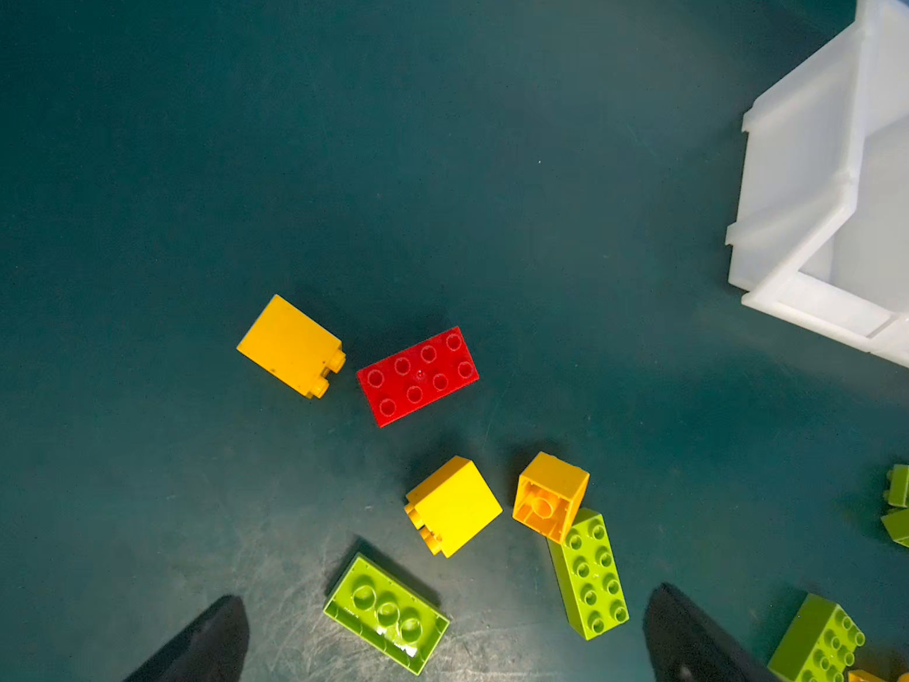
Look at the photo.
| the yellow brick side relative to gripper (left/right) | left |
